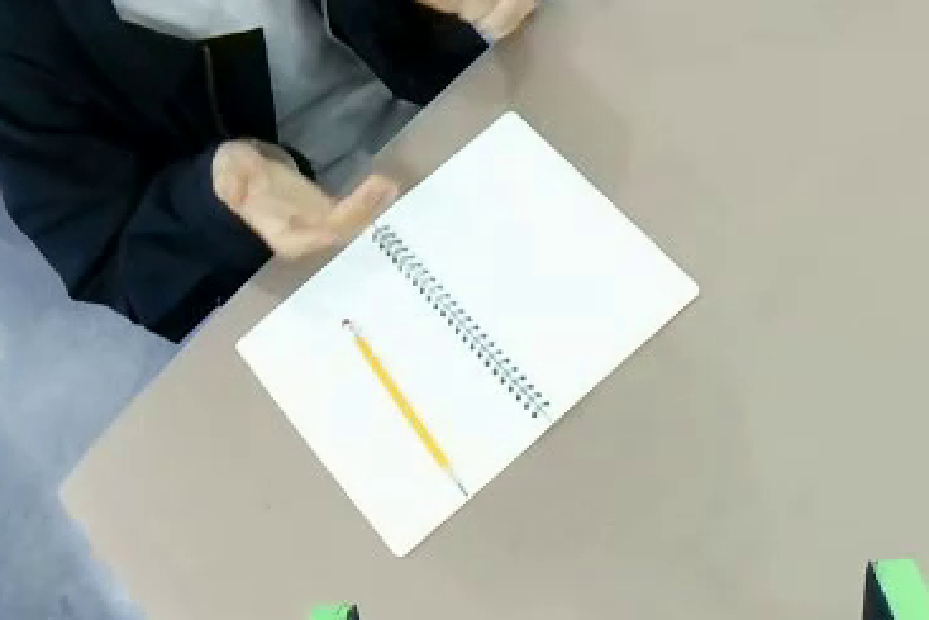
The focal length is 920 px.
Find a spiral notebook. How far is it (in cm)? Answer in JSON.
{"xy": [502, 289], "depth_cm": 65.4}
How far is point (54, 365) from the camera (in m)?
1.663
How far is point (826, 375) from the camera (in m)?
0.605
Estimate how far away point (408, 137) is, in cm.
70.6
